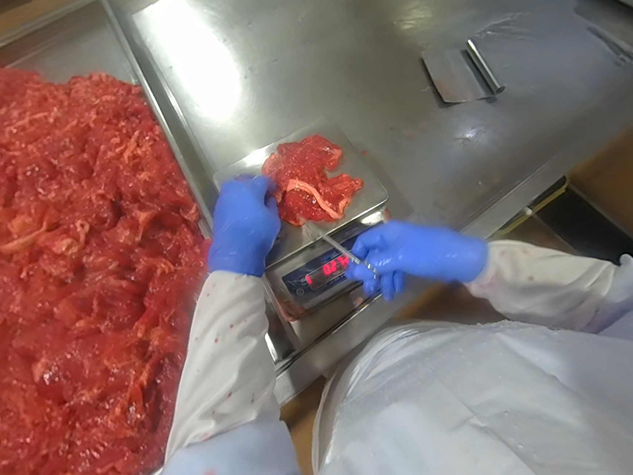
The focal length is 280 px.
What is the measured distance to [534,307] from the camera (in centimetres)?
29.5

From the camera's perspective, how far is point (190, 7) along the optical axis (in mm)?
738

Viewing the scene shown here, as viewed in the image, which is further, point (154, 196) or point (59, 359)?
point (154, 196)

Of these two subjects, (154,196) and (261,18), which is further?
(261,18)

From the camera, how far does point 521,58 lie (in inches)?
25.41

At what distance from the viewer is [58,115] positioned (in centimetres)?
54.8

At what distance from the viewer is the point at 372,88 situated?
65.9 cm

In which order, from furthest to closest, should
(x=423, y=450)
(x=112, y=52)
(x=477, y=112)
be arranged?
(x=112, y=52) > (x=477, y=112) > (x=423, y=450)

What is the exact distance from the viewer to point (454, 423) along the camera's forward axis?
163mm

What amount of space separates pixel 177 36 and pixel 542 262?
908 millimetres

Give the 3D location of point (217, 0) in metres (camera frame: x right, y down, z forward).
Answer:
(-0.271, -0.644, 0.753)

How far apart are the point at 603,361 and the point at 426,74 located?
0.657 m

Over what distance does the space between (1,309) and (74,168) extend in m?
0.260

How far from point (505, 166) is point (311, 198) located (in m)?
0.431

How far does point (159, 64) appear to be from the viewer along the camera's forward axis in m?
0.675

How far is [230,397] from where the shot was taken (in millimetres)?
243

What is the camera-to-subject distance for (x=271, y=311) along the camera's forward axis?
1.602 feet

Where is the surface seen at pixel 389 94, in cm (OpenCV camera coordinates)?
(17.2, -33.5, 64.8)

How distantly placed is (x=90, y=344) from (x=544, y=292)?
0.606 metres

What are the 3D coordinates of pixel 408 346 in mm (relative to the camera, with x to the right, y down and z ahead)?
(97, 113, 288)

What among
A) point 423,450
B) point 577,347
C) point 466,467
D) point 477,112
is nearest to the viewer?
point 466,467

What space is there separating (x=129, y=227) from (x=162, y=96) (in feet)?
1.021

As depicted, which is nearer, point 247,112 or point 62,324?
point 62,324
